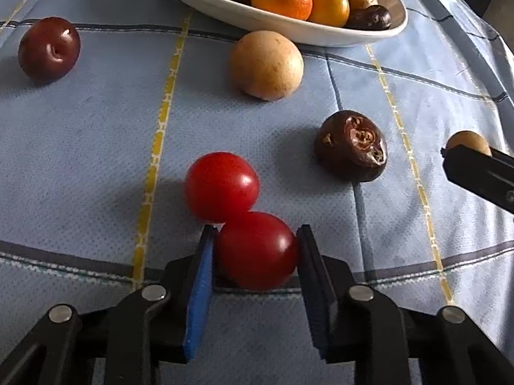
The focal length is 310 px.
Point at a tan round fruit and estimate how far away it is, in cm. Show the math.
Position in the image: (266, 64)
Edges: (230, 52), (302, 78)
Span in the image = √((302 - 230)² + (78 - 52)²) = 77 px
Physical span ≈ 4.4 cm
Depth = focal length · physical span / span in the image = 310 · 4.4 / 77 = 17.7 cm
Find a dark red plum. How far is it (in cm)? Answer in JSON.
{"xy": [49, 48], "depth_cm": 13.9}
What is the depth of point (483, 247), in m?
0.165
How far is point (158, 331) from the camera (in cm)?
6.7
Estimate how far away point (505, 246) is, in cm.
17.0
